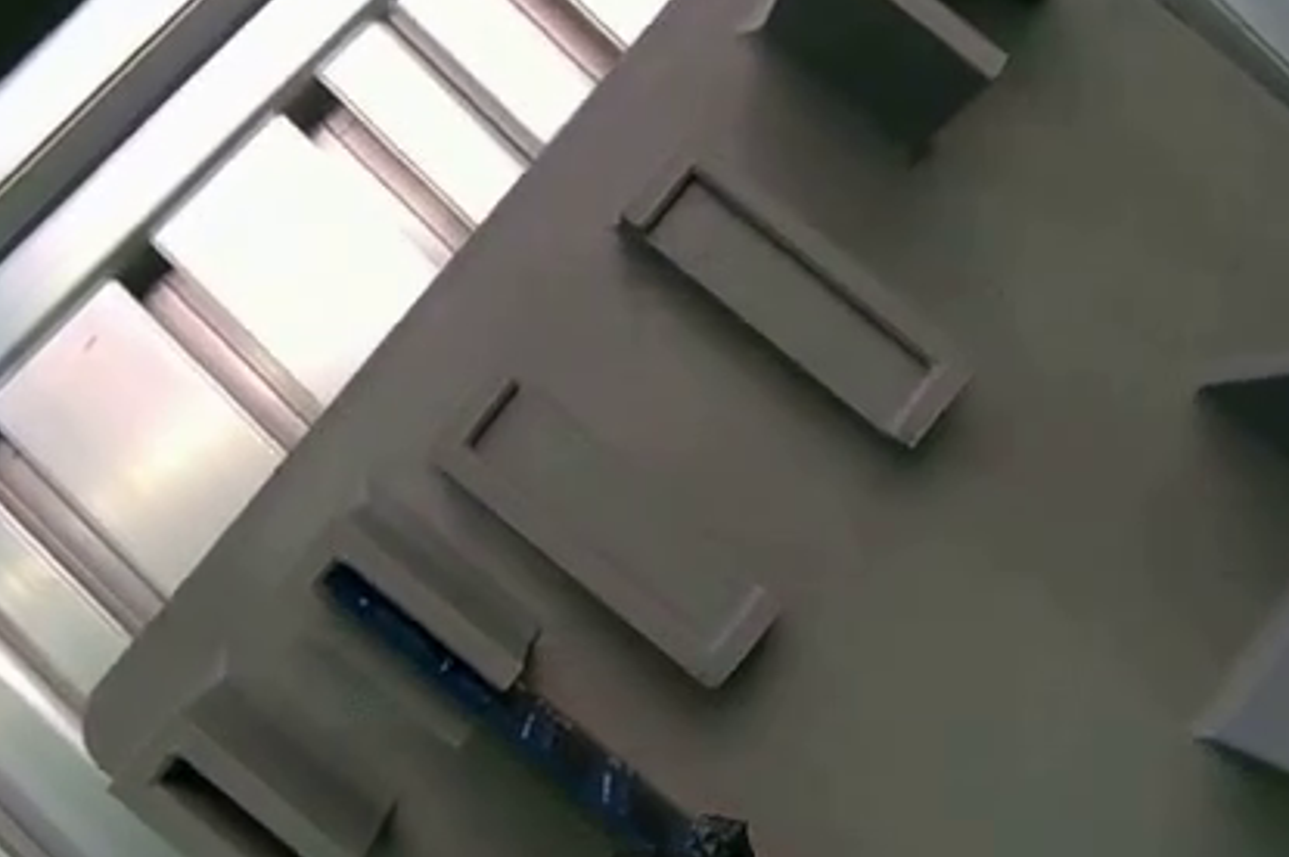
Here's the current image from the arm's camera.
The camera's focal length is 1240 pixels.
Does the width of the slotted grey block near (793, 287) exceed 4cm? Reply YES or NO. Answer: NO
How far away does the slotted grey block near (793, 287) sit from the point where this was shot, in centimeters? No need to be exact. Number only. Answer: 19
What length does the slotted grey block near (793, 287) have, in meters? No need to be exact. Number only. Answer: 0.06
